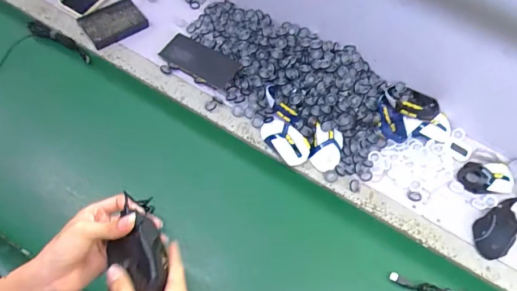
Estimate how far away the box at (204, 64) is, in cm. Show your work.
Edges: (168, 43), (233, 78)
Real span ≈ 16.7 cm
Apparent span = sqrt((233 - 168)^2 + (78 - 43)^2) = 74 px
Focal length ≈ 370 px
Distance = focal length * real span / apparent span = 370 * 16.7 / 74 = 83.5 cm
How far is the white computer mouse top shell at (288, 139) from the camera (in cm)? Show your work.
Edges: (264, 122), (305, 161)
Real span ≈ 11.9 cm
Apparent span = sqrt((305 - 264)^2 + (161 - 122)^2) = 57 px
Distance = focal length * real span / apparent span = 370 * 11.9 / 57 = 77.2 cm
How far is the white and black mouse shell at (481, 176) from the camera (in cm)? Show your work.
Edges: (456, 177), (513, 179)
Real span ≈ 12.4 cm
Apparent span = sqrt((513 - 456)^2 + (179 - 177)^2) = 57 px
Distance = focal length * real span / apparent span = 370 * 12.4 / 57 = 80.5 cm
